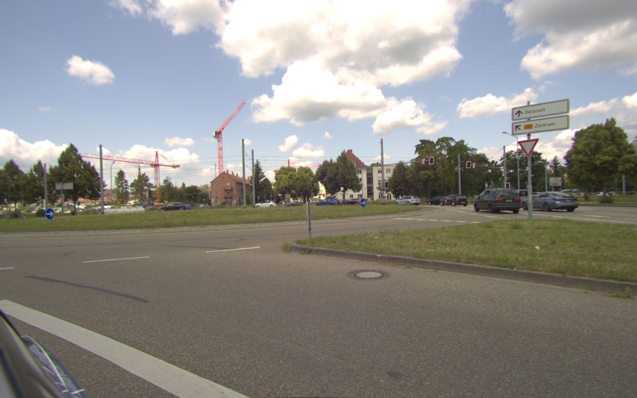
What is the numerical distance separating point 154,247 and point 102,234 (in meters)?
6.17

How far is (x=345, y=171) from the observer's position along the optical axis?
243ft

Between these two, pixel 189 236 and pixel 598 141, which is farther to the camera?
pixel 598 141

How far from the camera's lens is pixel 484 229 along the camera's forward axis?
10.6 meters

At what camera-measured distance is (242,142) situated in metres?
41.0

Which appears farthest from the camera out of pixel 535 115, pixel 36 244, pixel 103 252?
pixel 535 115

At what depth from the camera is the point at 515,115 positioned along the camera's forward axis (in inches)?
563

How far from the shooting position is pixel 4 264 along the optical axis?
26.9 feet

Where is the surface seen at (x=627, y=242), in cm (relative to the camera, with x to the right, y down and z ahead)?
(631, 87, 665)

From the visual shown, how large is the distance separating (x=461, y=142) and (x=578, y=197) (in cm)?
4937

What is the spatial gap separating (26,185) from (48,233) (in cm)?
7537

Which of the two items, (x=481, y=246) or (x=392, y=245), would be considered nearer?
(x=481, y=246)

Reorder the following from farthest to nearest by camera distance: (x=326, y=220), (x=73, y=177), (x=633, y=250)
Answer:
(x=73, y=177) → (x=326, y=220) → (x=633, y=250)

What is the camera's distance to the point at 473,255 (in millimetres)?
6122

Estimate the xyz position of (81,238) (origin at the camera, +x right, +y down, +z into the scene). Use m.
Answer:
(-9.87, 1.68, 14.09)

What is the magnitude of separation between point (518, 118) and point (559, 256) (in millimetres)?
10740

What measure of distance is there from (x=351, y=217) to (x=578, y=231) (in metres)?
12.2

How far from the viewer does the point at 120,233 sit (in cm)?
1477

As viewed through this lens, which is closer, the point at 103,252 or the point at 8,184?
the point at 103,252

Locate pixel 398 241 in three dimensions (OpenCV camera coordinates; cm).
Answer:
(200, 101, 783)

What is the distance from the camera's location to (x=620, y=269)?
15.1 ft

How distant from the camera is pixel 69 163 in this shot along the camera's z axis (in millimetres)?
70770

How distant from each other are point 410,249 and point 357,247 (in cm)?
122
